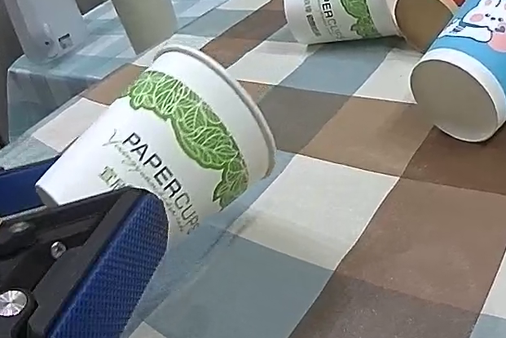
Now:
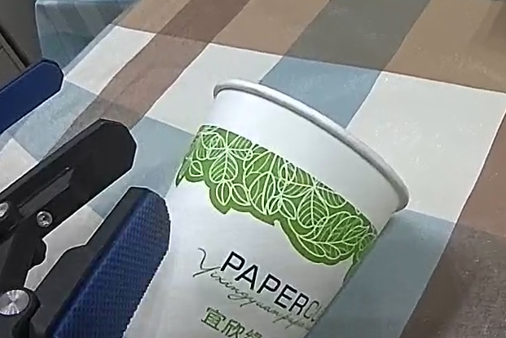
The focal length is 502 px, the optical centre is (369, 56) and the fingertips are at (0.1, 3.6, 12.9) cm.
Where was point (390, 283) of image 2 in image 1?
[273, 313]
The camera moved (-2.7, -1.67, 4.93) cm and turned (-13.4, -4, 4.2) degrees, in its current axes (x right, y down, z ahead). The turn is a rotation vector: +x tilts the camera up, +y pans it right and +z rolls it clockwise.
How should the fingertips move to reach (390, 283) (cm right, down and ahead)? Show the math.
In image 1: (273, 313)
Lens distortion: too large to triangulate
Depth ~ 16.6 cm
Right of the camera ~ 0.8 cm
Down from the camera ~ 8.1 cm
From the fingertips = (right, down, depth) - fingertips = (0.8, 8.1, 16.6) - (0.1, 3.6, 12.9) = (0.7, 4.5, 3.7) cm
Between the fingers? no
